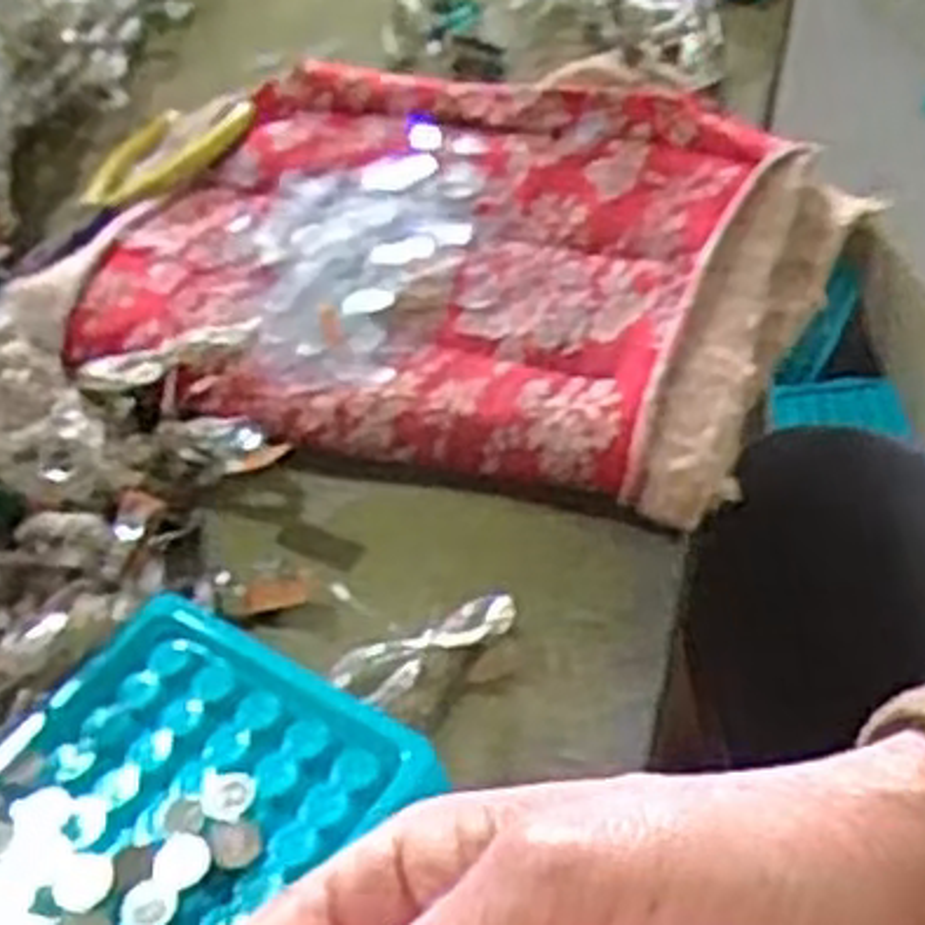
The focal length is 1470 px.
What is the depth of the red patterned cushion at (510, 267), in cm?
47.5
